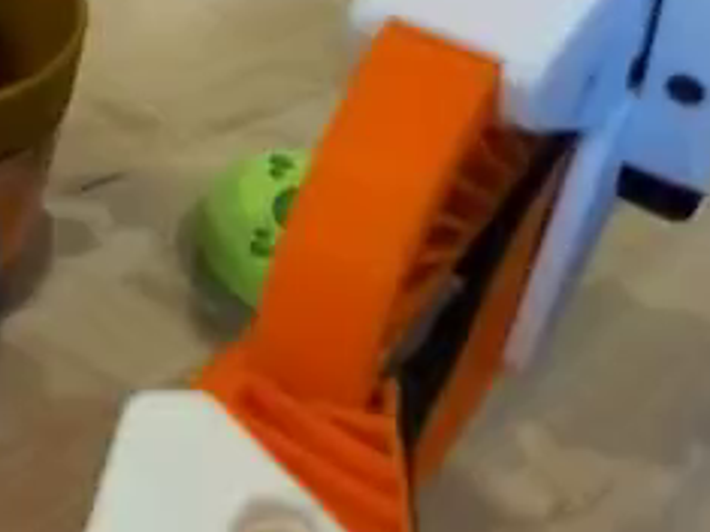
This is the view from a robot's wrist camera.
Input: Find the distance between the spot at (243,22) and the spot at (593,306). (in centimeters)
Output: Roughly 23.4 centimeters.
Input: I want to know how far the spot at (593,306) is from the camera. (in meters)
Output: Maybe 0.463 meters.
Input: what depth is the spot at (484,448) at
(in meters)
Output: Looks like 0.382 meters.
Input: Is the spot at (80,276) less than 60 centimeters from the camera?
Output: yes
